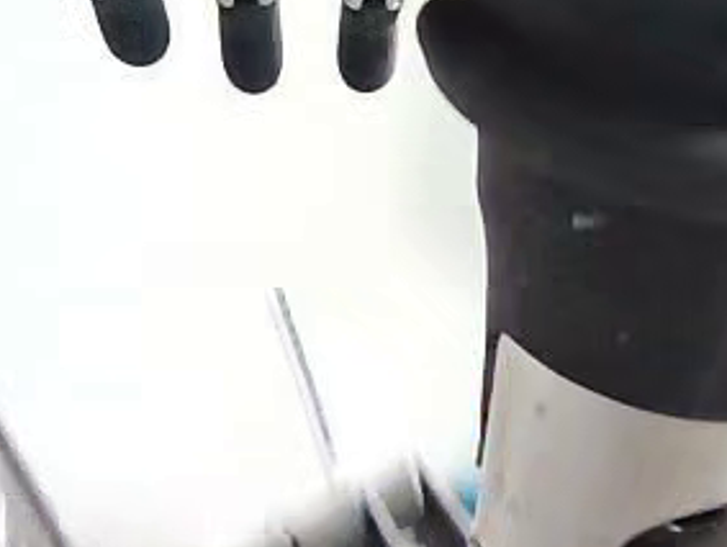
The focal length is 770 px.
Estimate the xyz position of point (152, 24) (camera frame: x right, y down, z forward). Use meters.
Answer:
(-0.045, -0.053, 0.161)

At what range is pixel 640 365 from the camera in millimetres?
82

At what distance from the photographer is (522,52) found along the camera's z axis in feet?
0.230

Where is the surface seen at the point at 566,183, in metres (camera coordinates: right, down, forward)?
(0.019, -0.008, 0.073)

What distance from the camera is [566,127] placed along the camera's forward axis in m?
0.069

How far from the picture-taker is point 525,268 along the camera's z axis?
0.277 feet

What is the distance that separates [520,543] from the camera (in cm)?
10.6

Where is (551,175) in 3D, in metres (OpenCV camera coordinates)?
(0.017, -0.009, 0.073)

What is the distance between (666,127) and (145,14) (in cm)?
12.2

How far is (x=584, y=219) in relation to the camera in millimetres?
74

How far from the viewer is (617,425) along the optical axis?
88 mm

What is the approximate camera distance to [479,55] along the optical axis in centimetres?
7.4

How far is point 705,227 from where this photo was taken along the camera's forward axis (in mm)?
70

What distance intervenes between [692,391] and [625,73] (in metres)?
0.036

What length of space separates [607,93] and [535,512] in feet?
0.188
